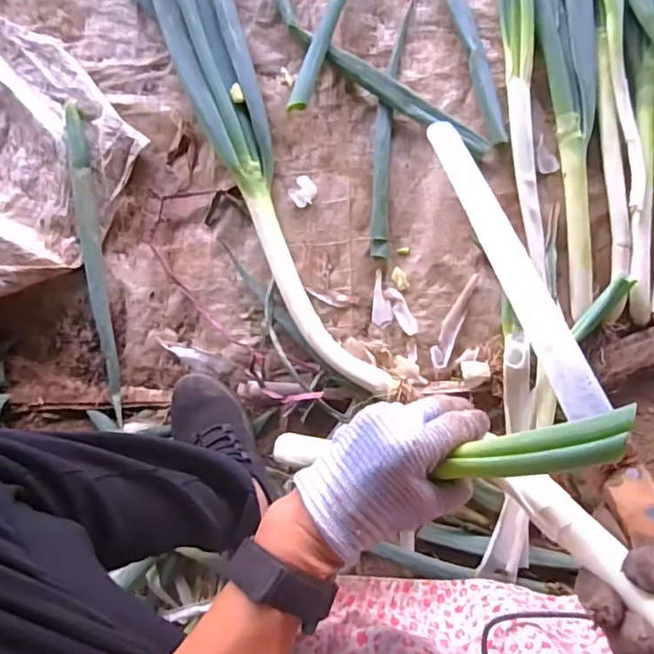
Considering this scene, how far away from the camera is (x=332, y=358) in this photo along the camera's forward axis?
26.34 inches

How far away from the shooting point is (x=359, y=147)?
75.7 centimetres

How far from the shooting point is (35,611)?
0.996 ft

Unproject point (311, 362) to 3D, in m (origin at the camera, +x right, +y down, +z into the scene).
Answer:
(-0.017, 0.046, 0.716)

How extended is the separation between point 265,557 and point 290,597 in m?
0.03

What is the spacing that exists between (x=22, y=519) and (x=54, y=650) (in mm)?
73

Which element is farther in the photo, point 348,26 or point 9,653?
point 348,26

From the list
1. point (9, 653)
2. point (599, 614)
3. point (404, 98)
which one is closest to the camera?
point (599, 614)

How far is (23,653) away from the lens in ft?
0.98

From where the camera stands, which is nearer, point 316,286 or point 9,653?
point 9,653

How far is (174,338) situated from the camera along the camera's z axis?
759 millimetres

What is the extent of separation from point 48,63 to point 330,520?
811 millimetres

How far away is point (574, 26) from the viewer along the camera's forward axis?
71.2 cm

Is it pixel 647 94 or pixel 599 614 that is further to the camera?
pixel 647 94

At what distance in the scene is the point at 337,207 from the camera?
746mm

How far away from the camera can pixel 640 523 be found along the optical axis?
290mm

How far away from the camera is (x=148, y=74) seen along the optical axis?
822 mm

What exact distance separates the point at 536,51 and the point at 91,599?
0.78m

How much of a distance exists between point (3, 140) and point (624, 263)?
87.9cm

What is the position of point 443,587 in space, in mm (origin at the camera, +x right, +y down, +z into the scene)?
(119, 263, 547)

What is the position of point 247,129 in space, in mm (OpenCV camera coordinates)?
(-104, -265, 755)

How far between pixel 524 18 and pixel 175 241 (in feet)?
1.83

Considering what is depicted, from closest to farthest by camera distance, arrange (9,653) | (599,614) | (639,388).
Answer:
(599,614), (9,653), (639,388)
